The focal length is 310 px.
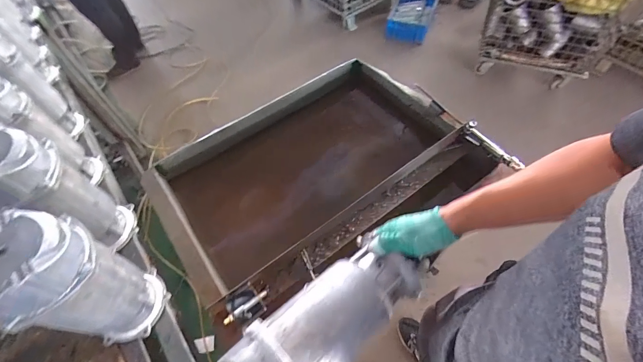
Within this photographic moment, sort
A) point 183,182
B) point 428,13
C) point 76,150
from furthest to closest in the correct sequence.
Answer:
point 428,13 > point 183,182 > point 76,150

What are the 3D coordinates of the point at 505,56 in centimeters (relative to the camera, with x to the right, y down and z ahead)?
(113.4, -76.8, 193.7)

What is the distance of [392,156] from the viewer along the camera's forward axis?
1027 mm

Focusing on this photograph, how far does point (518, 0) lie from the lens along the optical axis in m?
1.735

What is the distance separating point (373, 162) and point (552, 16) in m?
1.542

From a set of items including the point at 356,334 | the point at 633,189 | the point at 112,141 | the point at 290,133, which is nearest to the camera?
the point at 633,189

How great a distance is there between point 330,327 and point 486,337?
0.196 metres

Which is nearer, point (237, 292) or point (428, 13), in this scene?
point (237, 292)

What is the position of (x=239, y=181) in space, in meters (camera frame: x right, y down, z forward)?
(-0.276, 0.002, 1.059)

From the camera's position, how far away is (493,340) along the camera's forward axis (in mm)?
311

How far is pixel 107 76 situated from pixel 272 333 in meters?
2.638

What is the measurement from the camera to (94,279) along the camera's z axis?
435 millimetres

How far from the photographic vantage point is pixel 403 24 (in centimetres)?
229.6

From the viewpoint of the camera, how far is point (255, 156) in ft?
3.435

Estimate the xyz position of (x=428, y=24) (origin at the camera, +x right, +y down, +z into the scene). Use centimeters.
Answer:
(80.1, -117.3, 235.3)

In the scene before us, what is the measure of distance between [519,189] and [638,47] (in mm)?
2337

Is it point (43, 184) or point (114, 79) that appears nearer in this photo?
point (43, 184)

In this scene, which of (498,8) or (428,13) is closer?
(498,8)

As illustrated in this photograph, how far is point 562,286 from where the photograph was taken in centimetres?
25.8

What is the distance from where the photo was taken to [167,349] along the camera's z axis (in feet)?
1.902

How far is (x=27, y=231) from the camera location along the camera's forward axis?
392 mm

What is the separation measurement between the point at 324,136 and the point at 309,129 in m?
0.062

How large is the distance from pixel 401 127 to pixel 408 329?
80.5 centimetres
